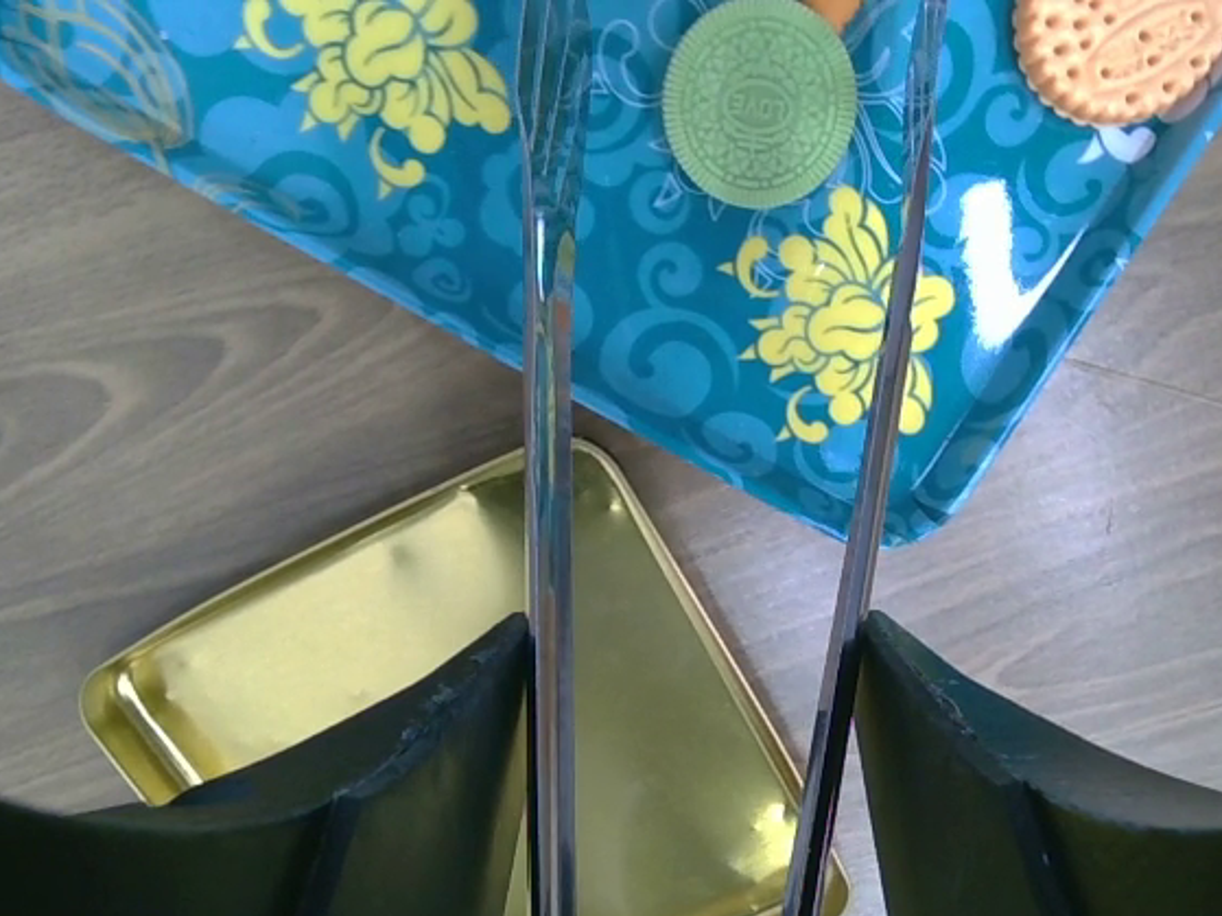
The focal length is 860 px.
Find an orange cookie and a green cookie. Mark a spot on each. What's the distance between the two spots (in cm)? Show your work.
Orange cookie: pixel (1102, 60), depth ≈ 18.9 cm
Green cookie: pixel (757, 86), depth ≈ 18.1 cm
Offset in the image plane ≈ 7.9 cm
Depth offset = 18.9 - 18.1 = 0.8 cm
Straight-line distance = √(offset in the image plane² + depth offset²) = √(7.9² + 0.8²) = 7.9 cm
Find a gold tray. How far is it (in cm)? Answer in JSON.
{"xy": [685, 774], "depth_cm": 26.0}
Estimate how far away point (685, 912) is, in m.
0.275
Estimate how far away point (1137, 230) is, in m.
0.199
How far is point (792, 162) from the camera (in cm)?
18.7
